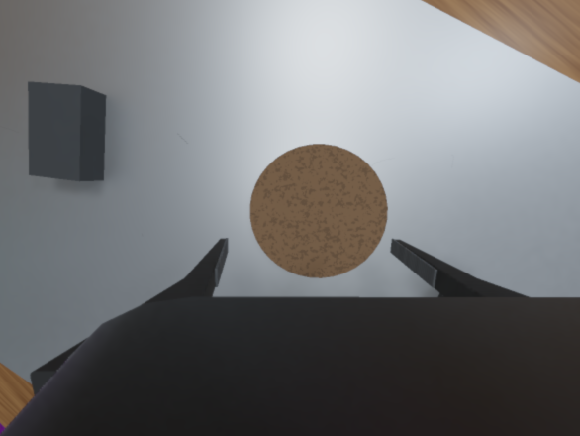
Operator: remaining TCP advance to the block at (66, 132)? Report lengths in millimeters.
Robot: 71 millimeters.
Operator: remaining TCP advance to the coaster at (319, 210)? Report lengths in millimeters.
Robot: 57 millimeters.
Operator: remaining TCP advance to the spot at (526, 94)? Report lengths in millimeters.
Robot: 49 millimeters.
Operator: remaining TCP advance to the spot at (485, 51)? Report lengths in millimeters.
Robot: 56 millimeters.
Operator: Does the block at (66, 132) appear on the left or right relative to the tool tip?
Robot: Left.
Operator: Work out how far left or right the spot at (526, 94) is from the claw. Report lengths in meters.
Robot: 0.145 meters to the right.
